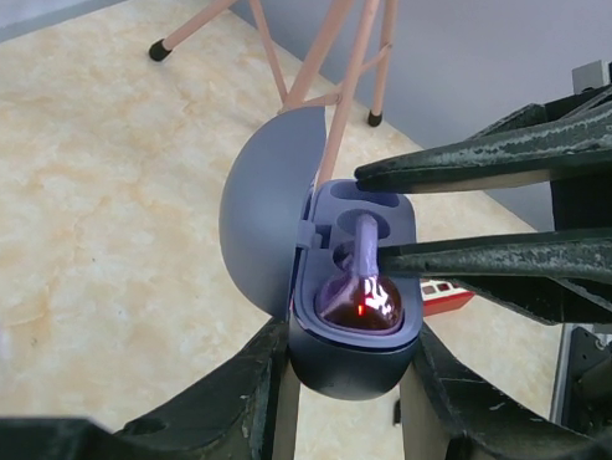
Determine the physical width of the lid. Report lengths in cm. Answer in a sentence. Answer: It measures about 1.7 cm.
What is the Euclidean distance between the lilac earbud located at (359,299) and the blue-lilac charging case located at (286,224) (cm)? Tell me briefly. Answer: Estimated: 2.1 cm.
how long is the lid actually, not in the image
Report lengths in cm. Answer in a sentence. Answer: I make the lid about 4.2 cm.
